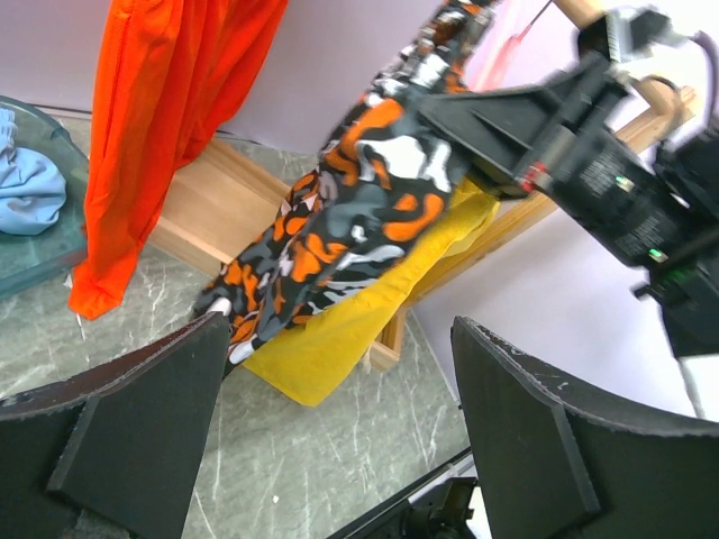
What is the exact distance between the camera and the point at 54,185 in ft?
1.825

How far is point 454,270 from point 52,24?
66.1 centimetres

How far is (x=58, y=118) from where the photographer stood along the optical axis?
67.3 cm

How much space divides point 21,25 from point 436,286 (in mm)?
692

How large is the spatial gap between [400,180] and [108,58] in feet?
0.839

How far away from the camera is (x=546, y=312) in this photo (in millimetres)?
784

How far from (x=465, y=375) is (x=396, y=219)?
0.175m

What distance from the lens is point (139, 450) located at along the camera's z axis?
0.294 feet

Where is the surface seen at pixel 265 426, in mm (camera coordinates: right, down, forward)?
(-129, 215, 614)

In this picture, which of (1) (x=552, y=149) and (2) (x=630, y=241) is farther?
(2) (x=630, y=241)

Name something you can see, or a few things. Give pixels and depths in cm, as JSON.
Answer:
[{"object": "blue cloth", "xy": [25, 185], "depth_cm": 53.2}, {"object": "camo shorts", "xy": [360, 213], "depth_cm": 29.7}]

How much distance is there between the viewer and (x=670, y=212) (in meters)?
0.300

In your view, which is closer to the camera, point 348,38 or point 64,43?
point 64,43

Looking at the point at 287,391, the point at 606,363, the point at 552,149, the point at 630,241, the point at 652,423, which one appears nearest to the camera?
the point at 652,423

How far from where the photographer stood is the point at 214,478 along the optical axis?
54.0cm

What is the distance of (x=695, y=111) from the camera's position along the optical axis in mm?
476

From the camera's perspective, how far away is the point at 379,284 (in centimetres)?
46.7

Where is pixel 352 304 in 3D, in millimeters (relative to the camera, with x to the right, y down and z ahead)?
(-6, 36, 489)
